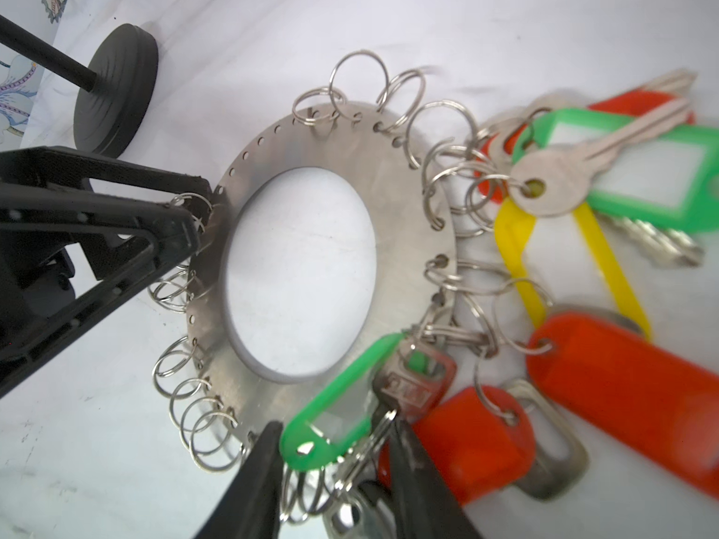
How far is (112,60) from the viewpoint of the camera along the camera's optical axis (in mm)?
243

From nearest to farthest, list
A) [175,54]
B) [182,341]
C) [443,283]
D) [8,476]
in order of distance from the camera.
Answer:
1. [443,283]
2. [182,341]
3. [175,54]
4. [8,476]

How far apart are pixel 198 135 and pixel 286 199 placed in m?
0.096

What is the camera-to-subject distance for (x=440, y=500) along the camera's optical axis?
67 mm

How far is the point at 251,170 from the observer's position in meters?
0.159

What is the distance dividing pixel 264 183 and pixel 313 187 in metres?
0.031

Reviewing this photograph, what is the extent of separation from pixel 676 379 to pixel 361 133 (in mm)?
114

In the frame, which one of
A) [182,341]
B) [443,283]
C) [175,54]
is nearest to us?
[443,283]

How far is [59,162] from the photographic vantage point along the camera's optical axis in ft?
0.452

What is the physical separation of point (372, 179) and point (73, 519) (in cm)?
26.8

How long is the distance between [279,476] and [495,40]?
0.146 meters

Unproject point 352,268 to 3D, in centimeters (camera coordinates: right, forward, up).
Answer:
(-0.3, 12.2, 0.1)

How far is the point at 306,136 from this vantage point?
144 millimetres

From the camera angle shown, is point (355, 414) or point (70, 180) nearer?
point (355, 414)

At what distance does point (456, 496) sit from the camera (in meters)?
0.083

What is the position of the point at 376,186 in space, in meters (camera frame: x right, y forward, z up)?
(0.006, 0.123, 0.031)

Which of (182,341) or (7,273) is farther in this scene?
(182,341)

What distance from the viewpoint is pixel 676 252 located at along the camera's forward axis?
8.1cm

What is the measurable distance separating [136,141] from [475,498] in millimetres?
295

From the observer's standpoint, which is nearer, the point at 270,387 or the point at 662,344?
the point at 662,344

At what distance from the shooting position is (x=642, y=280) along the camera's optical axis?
8.3cm

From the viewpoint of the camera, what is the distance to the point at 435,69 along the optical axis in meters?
0.118

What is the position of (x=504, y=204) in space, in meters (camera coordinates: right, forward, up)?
(0.042, 0.094, 0.018)
